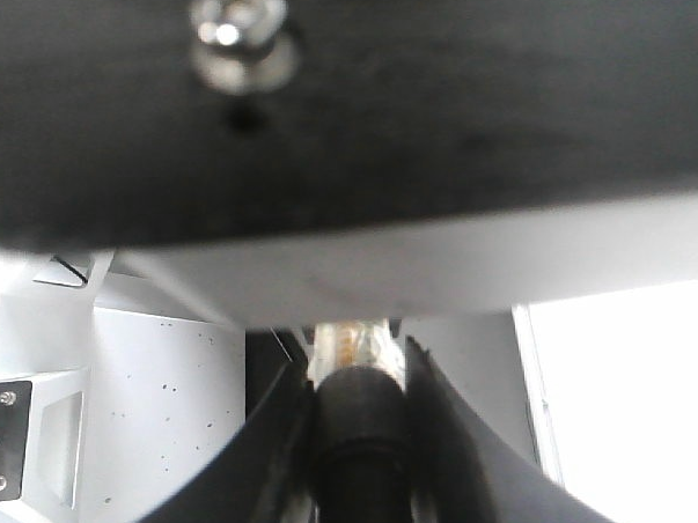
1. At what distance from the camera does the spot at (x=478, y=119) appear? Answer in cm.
6.4 centimetres.
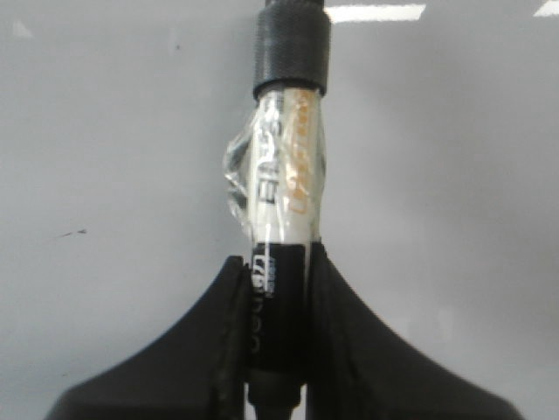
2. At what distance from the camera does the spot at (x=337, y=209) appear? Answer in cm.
17.0 centimetres.
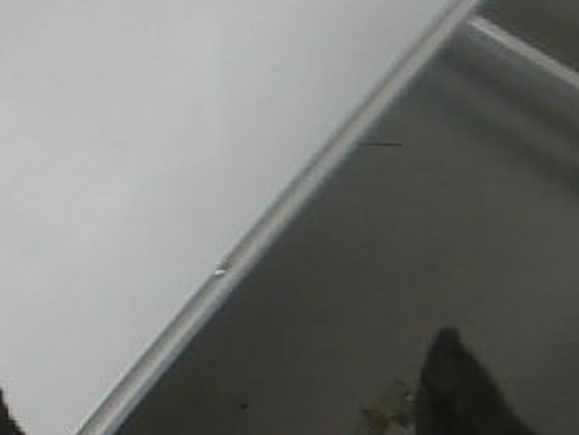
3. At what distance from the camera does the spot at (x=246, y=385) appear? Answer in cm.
115.0 centimetres.
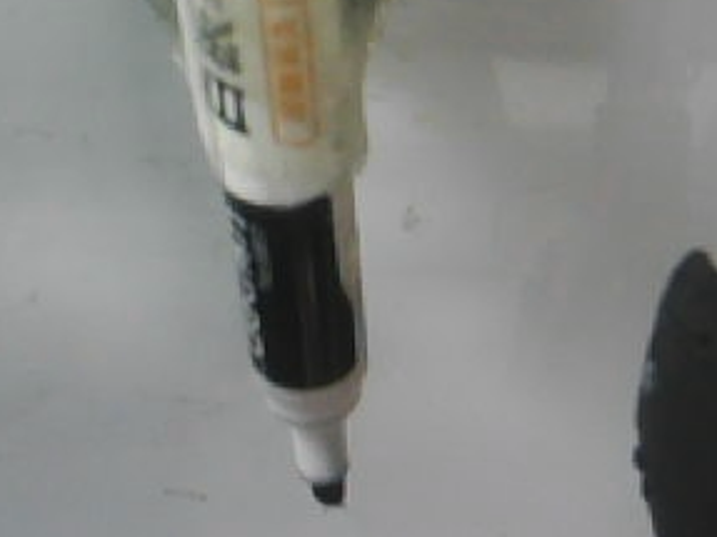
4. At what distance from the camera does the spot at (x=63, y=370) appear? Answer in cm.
19.4 centimetres.
